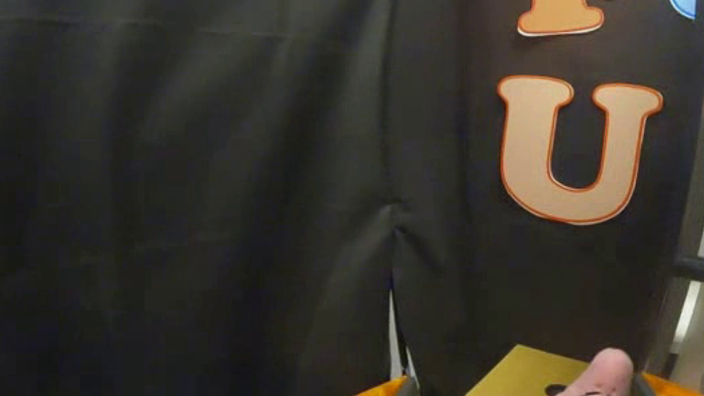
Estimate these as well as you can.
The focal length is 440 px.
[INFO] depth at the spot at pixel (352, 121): 86cm
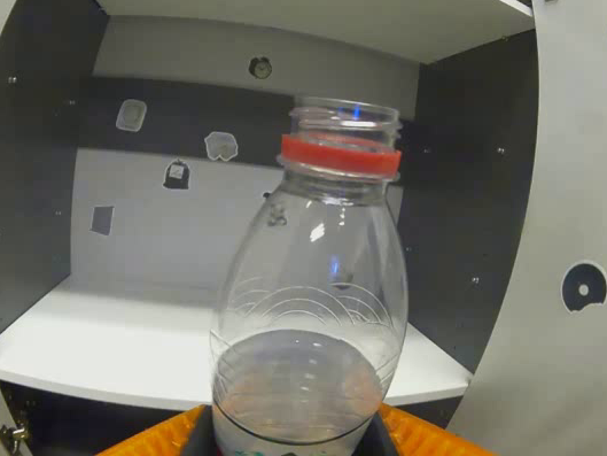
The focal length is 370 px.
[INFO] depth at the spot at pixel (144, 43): 43cm
